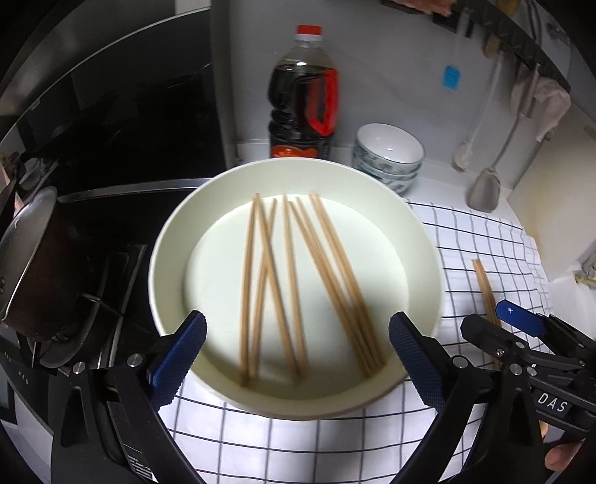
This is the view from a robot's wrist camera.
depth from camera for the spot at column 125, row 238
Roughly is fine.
About 30 cm from the camera.
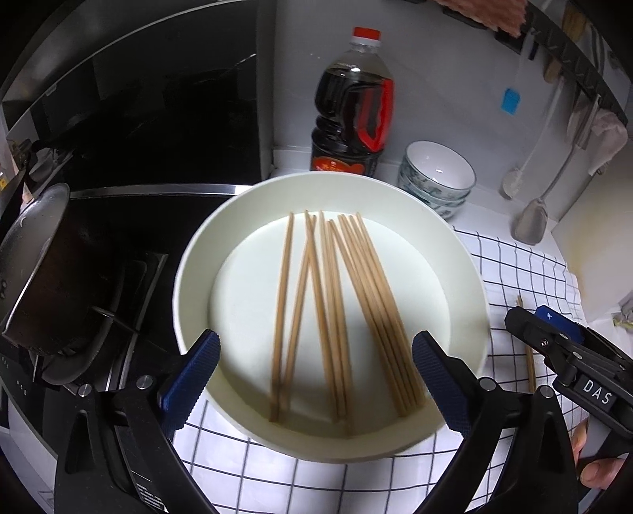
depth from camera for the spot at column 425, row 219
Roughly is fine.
About 27 cm from the camera.
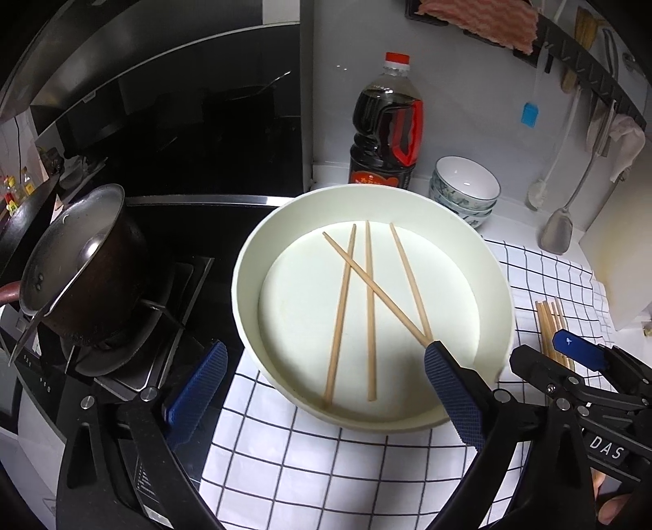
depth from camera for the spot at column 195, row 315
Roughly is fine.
About 28 cm from the camera.
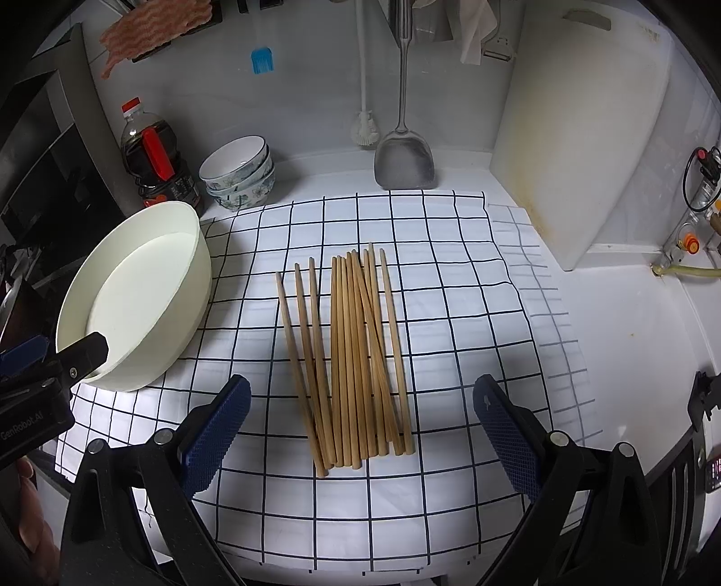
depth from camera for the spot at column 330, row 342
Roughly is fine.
About 28 cm from the camera.
